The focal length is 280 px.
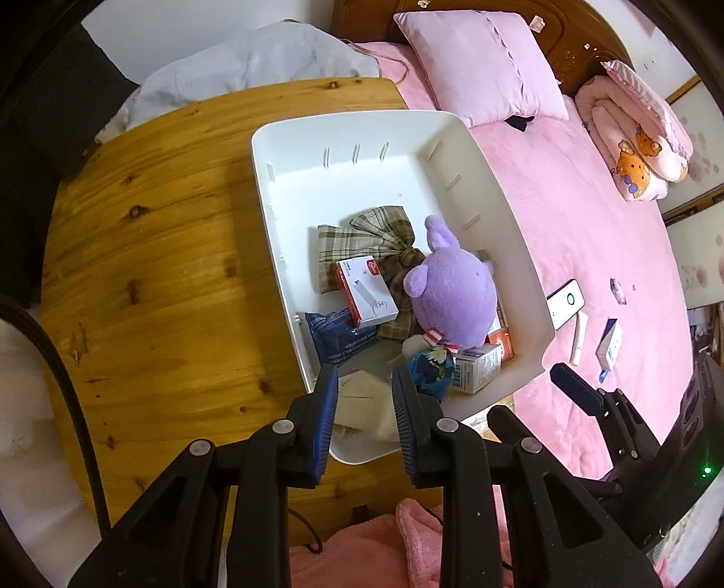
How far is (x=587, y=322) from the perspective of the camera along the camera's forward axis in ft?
1.632

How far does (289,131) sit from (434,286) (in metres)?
0.204

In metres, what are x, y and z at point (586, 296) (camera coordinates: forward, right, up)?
(0.512, 0.553, 0.015)

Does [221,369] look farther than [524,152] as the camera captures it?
No

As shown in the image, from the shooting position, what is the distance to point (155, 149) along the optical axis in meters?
0.280

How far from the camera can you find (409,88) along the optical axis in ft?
1.616

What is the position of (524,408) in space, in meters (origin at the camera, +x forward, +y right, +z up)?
(0.433, 0.312, -0.200)

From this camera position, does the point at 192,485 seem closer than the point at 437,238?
Yes

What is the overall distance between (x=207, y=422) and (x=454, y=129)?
437 millimetres

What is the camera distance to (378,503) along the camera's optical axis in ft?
0.831

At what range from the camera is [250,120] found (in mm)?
312

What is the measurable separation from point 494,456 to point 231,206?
1.081 ft

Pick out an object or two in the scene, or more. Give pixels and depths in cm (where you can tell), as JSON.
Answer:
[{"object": "purple plush", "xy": [453, 293], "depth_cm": 21.3}, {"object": "cream plush", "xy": [362, 403]}, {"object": "round wooden table", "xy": [159, 271], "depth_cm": 25.7}, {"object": "white bin", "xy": [521, 253], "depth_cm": 25.5}, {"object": "blue packet", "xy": [340, 336], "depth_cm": 24.6}, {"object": "red-and-white box", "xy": [367, 289], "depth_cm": 24.6}]

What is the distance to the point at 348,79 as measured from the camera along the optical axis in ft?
1.177

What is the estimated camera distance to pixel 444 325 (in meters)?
0.218

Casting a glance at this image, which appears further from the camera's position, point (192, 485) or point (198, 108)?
point (198, 108)

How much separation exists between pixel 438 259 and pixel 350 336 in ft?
0.333

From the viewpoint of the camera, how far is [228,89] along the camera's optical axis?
0.351m
